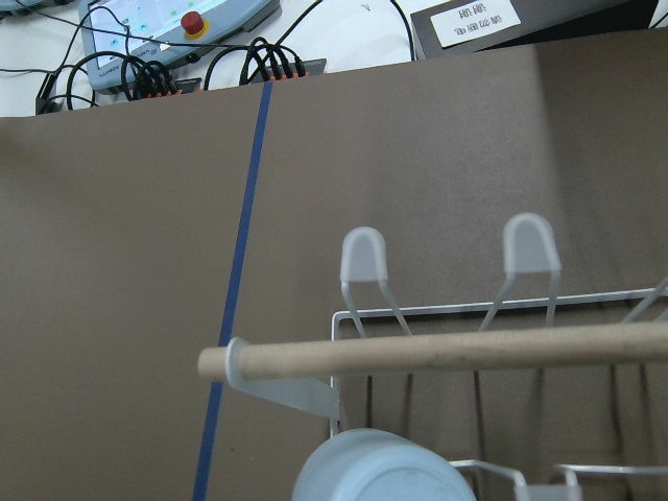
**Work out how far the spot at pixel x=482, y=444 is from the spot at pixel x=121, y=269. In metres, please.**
0.333

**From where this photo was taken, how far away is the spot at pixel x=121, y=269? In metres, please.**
0.438

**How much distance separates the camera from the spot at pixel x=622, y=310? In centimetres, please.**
31.8

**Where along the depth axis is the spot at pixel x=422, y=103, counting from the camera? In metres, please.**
0.426

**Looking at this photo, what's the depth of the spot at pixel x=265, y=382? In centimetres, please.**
18.8

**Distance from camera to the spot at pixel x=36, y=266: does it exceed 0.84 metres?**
No

